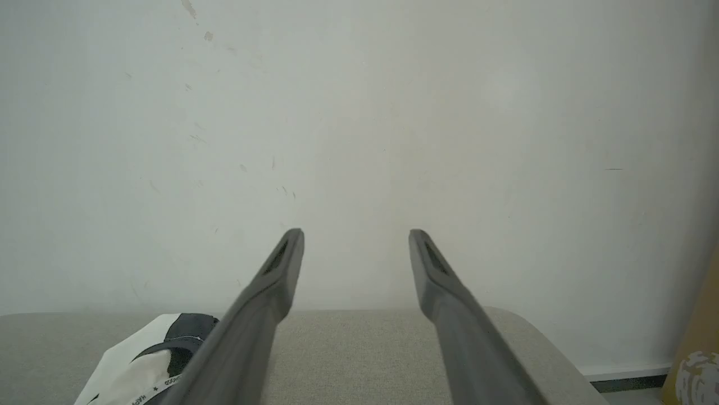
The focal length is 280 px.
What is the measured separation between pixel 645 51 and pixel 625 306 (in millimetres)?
524

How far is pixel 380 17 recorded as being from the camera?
475 mm

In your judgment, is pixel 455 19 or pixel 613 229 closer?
pixel 455 19

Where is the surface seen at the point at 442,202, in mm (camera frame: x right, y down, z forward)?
(172, 3, 554)

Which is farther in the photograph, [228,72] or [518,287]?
[518,287]

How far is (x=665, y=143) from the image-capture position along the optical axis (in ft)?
1.628

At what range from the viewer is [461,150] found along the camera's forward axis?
52.5 cm

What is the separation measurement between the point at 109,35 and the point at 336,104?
1.482ft

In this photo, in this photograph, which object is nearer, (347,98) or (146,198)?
(347,98)

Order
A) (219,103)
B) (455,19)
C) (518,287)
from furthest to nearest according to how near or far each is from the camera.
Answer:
(518,287)
(219,103)
(455,19)

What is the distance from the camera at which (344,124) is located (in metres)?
0.524

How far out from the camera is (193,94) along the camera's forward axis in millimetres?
525

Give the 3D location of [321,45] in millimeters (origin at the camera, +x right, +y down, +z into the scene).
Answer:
(-64, -277, 492)

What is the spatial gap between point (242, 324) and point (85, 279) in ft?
2.851

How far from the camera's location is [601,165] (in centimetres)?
51.5

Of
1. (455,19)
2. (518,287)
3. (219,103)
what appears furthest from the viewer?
(518,287)

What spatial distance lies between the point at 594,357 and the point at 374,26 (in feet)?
2.862

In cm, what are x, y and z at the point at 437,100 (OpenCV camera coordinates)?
(14.8, -18.4, 50.5)

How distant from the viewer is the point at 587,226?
1.798ft

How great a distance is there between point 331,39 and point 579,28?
0.431 metres

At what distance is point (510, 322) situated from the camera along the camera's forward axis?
1.474 ft

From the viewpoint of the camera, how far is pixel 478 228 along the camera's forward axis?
0.564 metres

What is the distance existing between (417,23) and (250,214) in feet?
1.575
